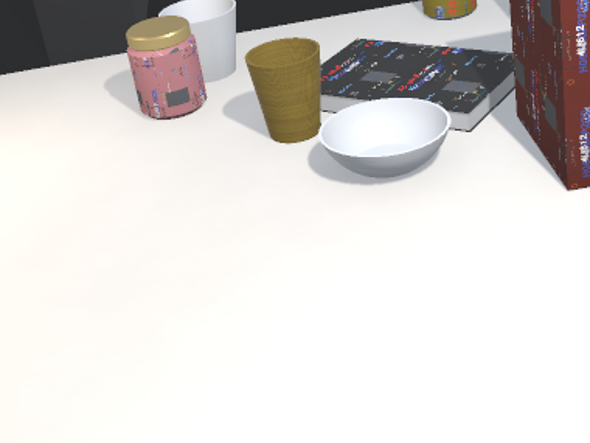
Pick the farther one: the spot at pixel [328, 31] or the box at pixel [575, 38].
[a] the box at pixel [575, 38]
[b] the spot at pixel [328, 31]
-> b
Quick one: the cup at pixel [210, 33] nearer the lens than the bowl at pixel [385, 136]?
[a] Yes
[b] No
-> b
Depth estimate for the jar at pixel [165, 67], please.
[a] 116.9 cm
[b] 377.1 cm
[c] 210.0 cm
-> a
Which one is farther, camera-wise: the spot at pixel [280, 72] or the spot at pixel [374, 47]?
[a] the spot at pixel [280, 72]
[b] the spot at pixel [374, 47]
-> b
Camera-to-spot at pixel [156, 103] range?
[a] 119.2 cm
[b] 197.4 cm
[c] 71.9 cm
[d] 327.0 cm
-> a
